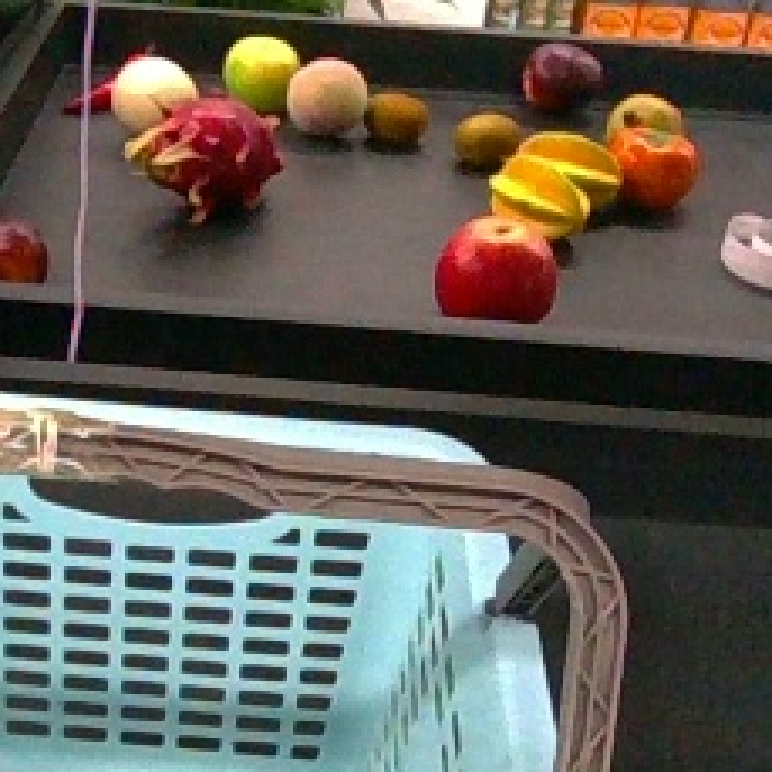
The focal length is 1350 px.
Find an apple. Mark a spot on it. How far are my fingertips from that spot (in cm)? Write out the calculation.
Where the fingertips would meet: at (394, 716), depth ≈ 10.2 cm
Apple: at (497, 268), depth ≈ 105.5 cm
Ahead = object depth - fingertip depth = 105.5 - 10.2 = 95.3 cm
Right of the fingertips ≈ 17.7 cm
Down from the fingertips ≈ -17.8 cm
Total distance = √(ahead² + right² + down²) = √(95.3² + 17.7² + (-17.8)²) = 98.6 cm
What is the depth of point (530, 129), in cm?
147.6
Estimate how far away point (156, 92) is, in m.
1.31
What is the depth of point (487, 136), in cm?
137.5
